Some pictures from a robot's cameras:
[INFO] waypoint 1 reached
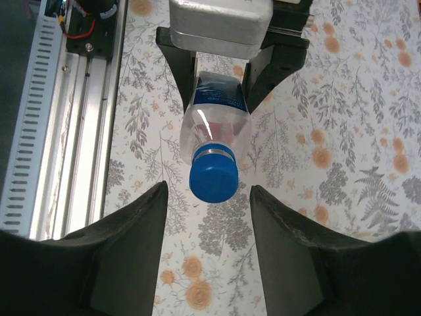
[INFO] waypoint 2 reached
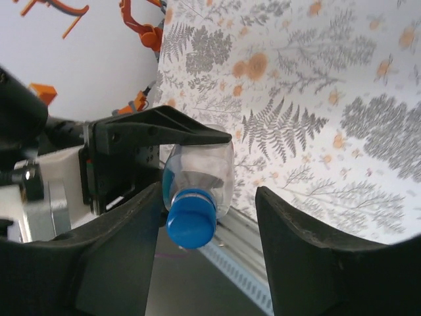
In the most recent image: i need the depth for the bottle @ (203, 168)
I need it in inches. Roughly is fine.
8 inches
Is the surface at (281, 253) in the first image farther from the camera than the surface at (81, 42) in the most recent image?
No
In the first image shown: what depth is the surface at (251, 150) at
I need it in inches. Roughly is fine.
18 inches
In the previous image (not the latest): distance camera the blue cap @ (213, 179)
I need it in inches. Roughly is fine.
6 inches
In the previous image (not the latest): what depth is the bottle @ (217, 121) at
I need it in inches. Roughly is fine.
7 inches
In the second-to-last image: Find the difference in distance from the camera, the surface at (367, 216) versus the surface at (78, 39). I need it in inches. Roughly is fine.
3 inches
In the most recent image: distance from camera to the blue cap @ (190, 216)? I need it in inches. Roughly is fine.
6 inches
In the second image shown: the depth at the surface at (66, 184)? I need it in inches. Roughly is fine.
7 inches
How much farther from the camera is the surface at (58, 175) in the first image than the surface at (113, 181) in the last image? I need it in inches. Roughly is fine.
6 inches
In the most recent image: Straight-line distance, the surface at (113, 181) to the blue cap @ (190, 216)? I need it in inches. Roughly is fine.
4 inches
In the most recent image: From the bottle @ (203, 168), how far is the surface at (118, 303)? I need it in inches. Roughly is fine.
5 inches
